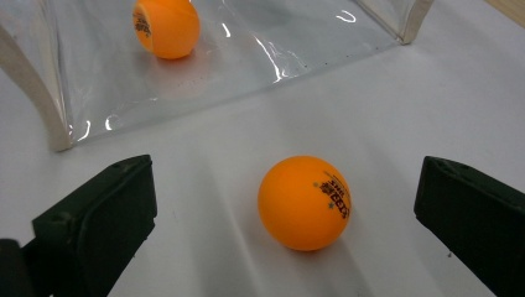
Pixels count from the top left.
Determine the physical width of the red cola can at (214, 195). This image doesn't seem to have a red cola can in it.
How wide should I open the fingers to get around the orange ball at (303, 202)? 3.7 cm, roughly.
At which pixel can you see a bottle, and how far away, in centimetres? There isn't a bottle in this view.
